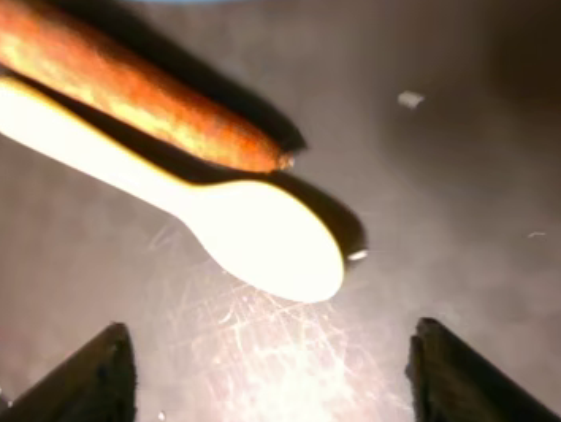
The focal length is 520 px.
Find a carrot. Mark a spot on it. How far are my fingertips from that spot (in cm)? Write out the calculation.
Where the fingertips would meet: pixel (261, 365), depth ≈ 9.5 cm
Carrot: pixel (30, 37), depth ≈ 17.4 cm
Ahead = object depth − fingertip depth = 17.4 − 9.5 = 7.9 cm
Right of the fingertips ≈ -7.9 cm
Down from the fingertips ≈ -8.2 cm
Distance = √(ahead² + right² + down²) = √(7.9² + (-7.9)² + (-8.2)²) = 13.9 cm
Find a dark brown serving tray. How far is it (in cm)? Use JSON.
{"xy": [555, 197], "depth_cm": 14.2}
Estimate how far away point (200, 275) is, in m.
0.187
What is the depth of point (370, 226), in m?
0.162
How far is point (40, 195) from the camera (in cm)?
21.1
